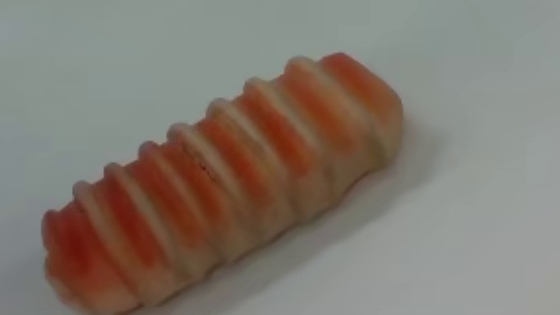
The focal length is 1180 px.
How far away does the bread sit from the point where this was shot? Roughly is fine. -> Approximately 43 centimeters.
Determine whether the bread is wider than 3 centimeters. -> Yes
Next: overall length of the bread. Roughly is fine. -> It comes to about 15 centimeters.
